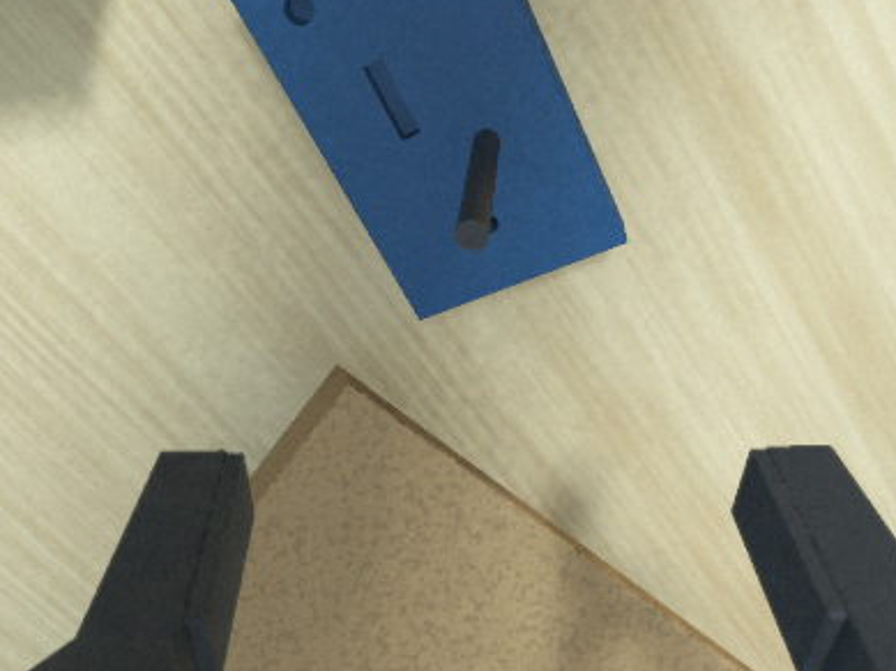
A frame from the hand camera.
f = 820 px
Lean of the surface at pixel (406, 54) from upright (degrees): 90
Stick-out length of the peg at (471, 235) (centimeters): 4
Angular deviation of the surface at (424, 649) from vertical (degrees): 58
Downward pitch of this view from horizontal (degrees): 56
